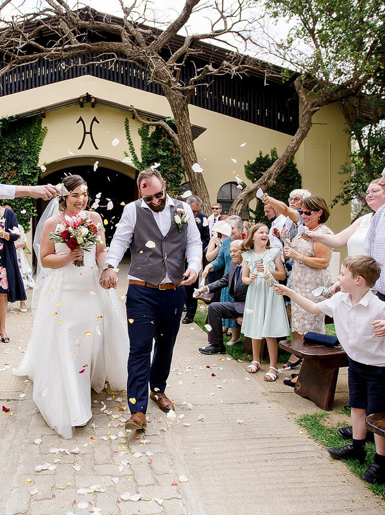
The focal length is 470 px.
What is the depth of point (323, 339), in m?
4.781
